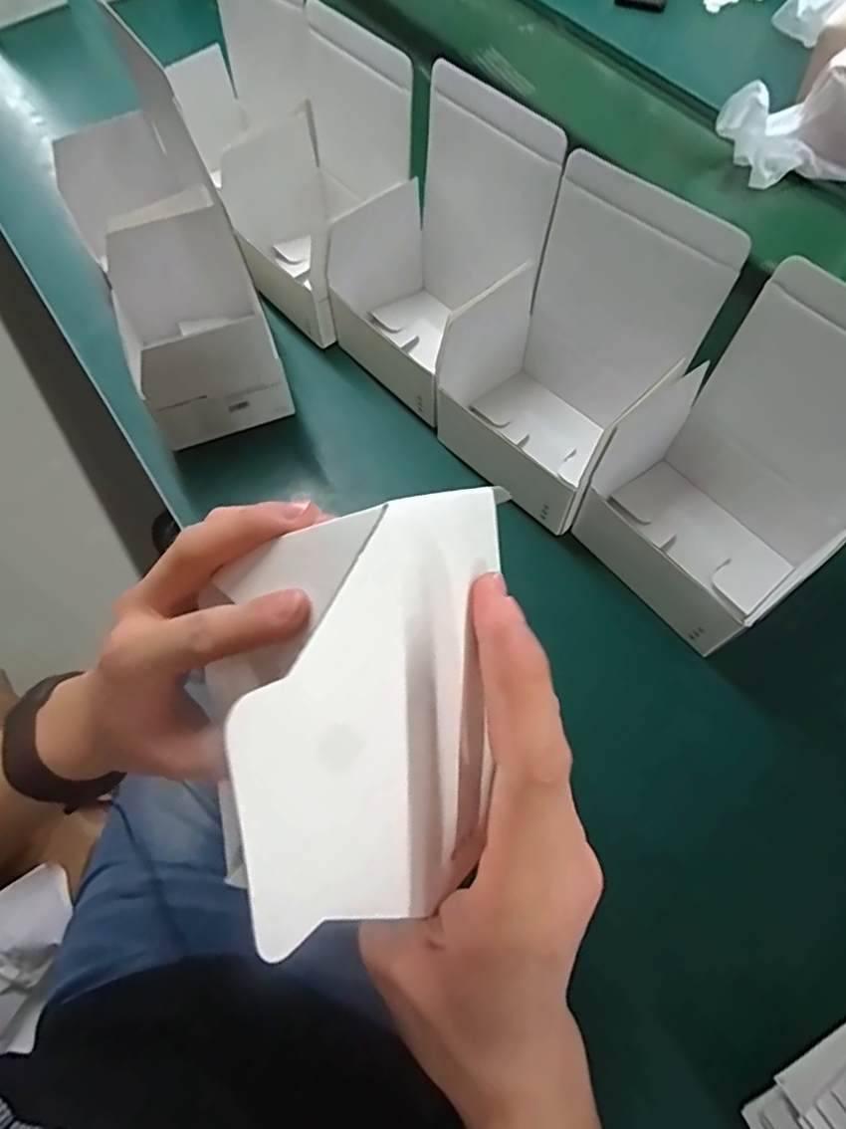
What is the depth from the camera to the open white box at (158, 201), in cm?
55.1
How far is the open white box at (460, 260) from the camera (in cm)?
51.9
